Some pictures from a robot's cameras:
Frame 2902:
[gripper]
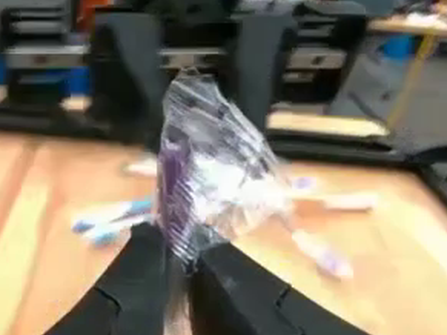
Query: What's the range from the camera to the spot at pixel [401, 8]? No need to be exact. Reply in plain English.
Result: The depth is 242 cm.
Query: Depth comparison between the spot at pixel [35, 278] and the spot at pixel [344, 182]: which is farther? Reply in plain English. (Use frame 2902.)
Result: The spot at pixel [344, 182] is more distant.
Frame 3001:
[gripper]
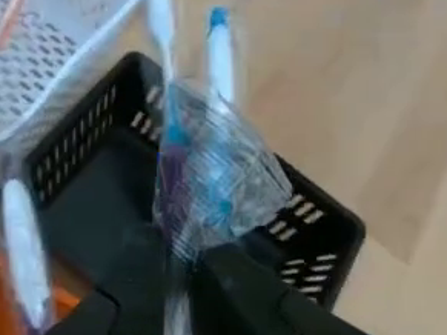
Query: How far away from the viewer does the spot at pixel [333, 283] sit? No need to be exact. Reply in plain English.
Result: I'd estimate 25 cm.
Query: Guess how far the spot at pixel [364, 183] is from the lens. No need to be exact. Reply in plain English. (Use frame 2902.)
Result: Close to 72 cm.
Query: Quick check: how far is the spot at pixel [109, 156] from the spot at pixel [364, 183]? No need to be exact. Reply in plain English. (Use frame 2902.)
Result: Roughly 35 cm in a straight line.
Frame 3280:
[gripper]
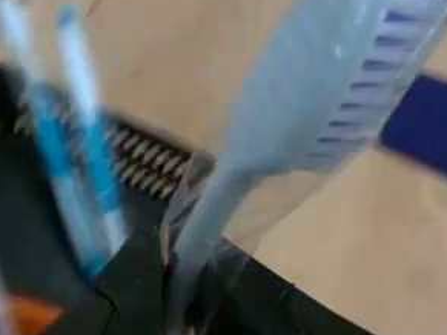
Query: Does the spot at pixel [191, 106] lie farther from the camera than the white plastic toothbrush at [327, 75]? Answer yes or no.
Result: Yes.
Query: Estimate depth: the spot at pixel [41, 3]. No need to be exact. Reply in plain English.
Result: That's 35 cm.
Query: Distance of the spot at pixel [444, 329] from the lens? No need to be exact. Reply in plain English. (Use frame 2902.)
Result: The spot at pixel [444, 329] sits about 50 cm away.
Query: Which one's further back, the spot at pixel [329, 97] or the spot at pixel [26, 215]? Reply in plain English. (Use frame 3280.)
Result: the spot at pixel [26, 215]
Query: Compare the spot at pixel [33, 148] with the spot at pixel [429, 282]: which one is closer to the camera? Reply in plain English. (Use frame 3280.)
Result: Looks like the spot at pixel [33, 148].
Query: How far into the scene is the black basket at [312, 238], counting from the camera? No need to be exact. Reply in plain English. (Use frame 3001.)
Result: The depth is 29 cm.
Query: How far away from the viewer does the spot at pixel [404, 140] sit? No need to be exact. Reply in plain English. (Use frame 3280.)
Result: The depth is 42 cm.
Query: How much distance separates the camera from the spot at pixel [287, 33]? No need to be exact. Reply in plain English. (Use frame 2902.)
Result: 23 cm from the camera.
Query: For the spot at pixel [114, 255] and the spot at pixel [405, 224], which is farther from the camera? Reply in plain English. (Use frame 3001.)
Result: The spot at pixel [405, 224] is further away.
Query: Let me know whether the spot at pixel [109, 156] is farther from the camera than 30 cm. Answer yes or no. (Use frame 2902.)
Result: Yes.
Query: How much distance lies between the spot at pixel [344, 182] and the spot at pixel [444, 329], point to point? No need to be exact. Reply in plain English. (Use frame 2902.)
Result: Straight line: 26 cm.
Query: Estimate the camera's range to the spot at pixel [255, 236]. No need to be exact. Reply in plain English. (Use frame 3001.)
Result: 30 cm or so.
